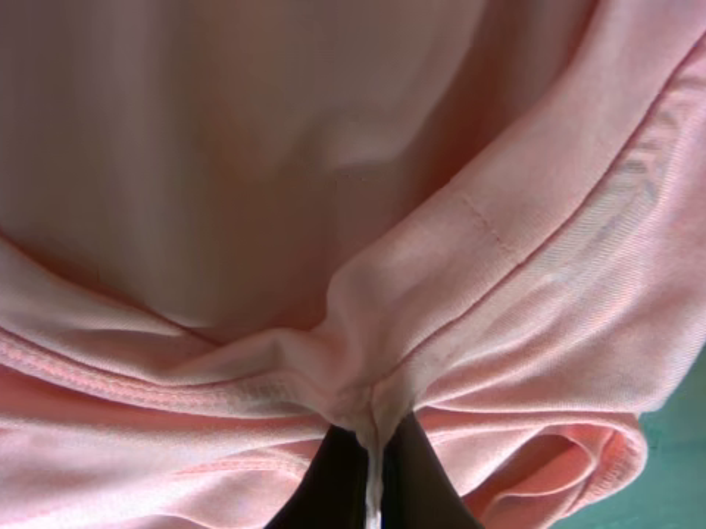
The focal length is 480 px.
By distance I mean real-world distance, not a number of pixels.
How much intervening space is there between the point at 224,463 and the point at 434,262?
64mm

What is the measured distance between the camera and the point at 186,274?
8.2 cm

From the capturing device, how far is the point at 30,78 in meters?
0.063

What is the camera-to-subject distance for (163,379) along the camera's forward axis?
8.9 cm

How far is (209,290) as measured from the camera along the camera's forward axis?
84mm

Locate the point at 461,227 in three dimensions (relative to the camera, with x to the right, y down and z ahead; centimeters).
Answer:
(1.7, -0.6, 7.6)

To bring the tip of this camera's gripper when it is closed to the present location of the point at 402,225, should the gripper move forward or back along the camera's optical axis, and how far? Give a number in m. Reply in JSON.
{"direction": "back", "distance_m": 0.017}

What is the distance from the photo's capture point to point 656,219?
0.076m

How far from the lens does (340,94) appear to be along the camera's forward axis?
0.066 metres

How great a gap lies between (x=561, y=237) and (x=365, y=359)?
3.9 cm

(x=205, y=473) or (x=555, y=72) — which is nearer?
(x=555, y=72)

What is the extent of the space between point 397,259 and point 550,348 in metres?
0.036

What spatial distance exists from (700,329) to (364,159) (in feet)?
0.239

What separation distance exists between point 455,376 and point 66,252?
0.071 m

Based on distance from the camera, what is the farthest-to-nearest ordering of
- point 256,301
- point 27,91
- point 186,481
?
1. point 186,481
2. point 256,301
3. point 27,91

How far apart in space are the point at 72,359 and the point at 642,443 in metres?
0.127

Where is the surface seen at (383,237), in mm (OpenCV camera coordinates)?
(5, -5, 79)

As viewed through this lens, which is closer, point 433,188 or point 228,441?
point 433,188

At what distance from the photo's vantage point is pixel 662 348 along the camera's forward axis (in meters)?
0.090

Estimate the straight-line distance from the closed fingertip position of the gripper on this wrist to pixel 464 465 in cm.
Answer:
2.4

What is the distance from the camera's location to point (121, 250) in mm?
79

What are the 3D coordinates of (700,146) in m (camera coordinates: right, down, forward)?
(0.054, -0.018, 0.070)

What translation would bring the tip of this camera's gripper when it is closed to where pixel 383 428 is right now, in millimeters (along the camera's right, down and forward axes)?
(1, -5, -10)

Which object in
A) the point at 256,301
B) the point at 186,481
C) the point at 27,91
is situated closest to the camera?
the point at 27,91

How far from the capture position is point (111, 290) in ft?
0.274

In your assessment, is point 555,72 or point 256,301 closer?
point 555,72

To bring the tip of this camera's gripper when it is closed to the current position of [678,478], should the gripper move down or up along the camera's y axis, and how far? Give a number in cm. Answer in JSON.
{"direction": "down", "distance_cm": 2.6}
